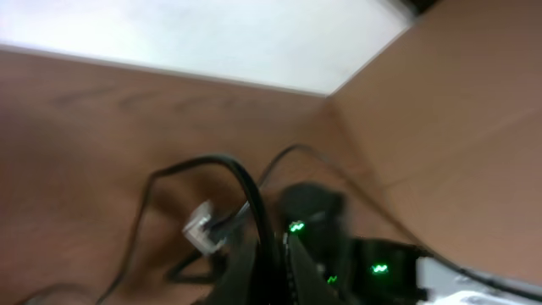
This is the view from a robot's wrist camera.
Prompt: Need depth of the point at 410,115 from the camera. [inches] Round it. Reply in plain English.
Response: Seen from the camera, the point at 410,115 lies at a depth of 36 inches.

Prompt: What's the distance from my viewpoint to the point at 420,183? [inches] Round it. Reply in plain English.
Response: The point at 420,183 is at a depth of 35 inches.

Prompt: At what distance from the camera does the point at 389,135 appear? [inches] Round it. Reply in plain English.
Response: The camera sees the point at 389,135 at a depth of 38 inches.

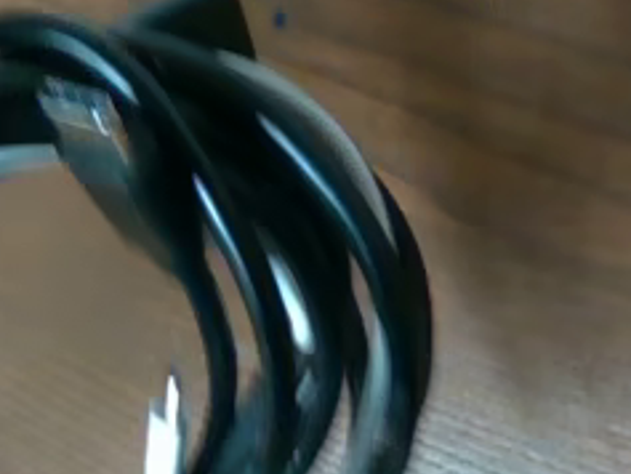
Prompt: Need depth of the point at 216,472 from the camera. [inches] Round it. Reply in plain English.
Response: Seen from the camera, the point at 216,472 lies at a depth of 4 inches.

Prompt: What's the distance from my viewpoint to the point at 469,443? [inches] Round it. Reply in plain English.
Response: The point at 469,443 is at a depth of 9 inches.

Prompt: At what distance from the camera does the point at 107,97 appear? [inches] Round it. Reply in plain English.
Response: The camera sees the point at 107,97 at a depth of 4 inches.

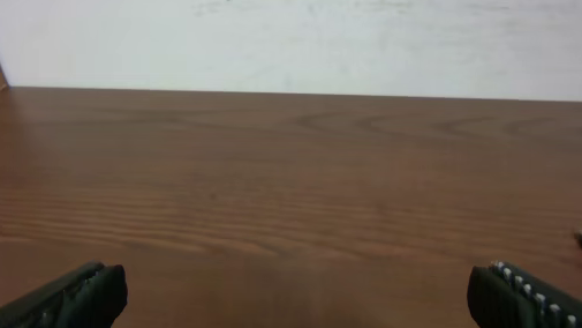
Prompt: Need depth of the point at 546,296 from the camera. [inches] Round it. Reply in plain English.
Response: Seen from the camera, the point at 546,296 lies at a depth of 3 inches.

Prompt: What's the distance from my viewpoint to the point at 323,103? [inches] Round it. Reply in plain English.
Response: The point at 323,103 is at a depth of 23 inches.

Prompt: At what distance from the camera does the point at 164,254 appear? [inches] Round it. Reply in plain English.
Response: The camera sees the point at 164,254 at a depth of 13 inches.

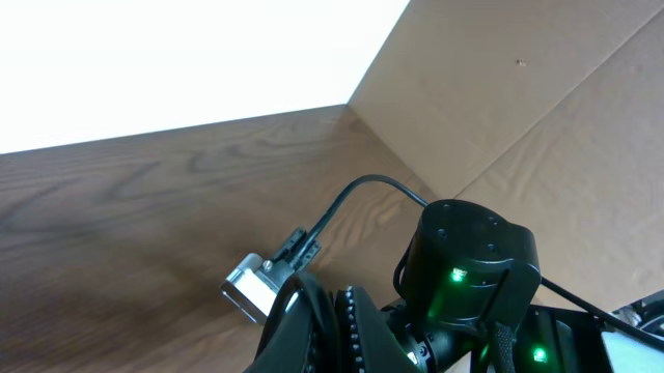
Prompt: Need depth of the point at 501,200 from the camera. [inches] Round it. Reply in plain English.
Response: Seen from the camera, the point at 501,200 lies at a depth of 32 inches.

Prompt: What's the distance from my viewpoint to the point at 624,56? [inches] Round it. Reply in plain English.
Response: The point at 624,56 is at a depth of 24 inches.

Prompt: At what distance from the camera does the point at 499,345 appear? [inches] Round it. Reply in plain English.
Response: The camera sees the point at 499,345 at a depth of 8 inches.

